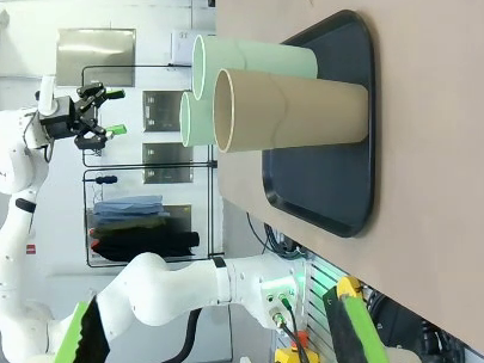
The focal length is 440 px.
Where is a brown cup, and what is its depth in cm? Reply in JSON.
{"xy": [293, 111], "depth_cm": 41.1}
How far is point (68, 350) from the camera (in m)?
0.117
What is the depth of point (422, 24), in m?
0.344
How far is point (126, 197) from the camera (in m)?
4.418
